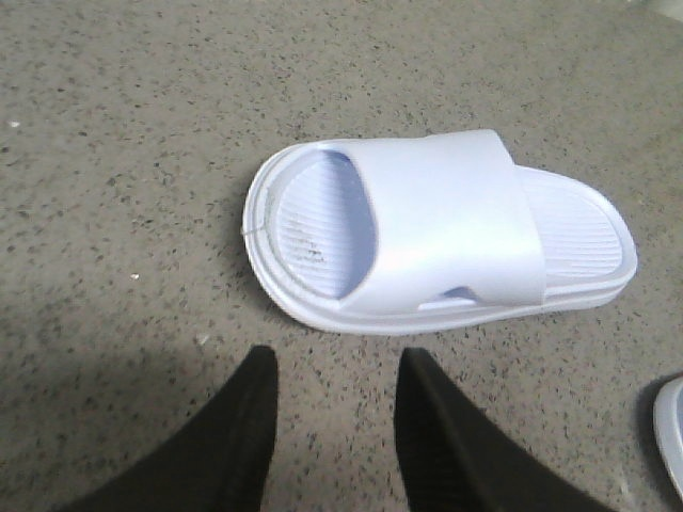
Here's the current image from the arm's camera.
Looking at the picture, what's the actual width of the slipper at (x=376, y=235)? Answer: approx. 9.3 cm
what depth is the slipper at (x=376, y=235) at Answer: approx. 21.7 cm
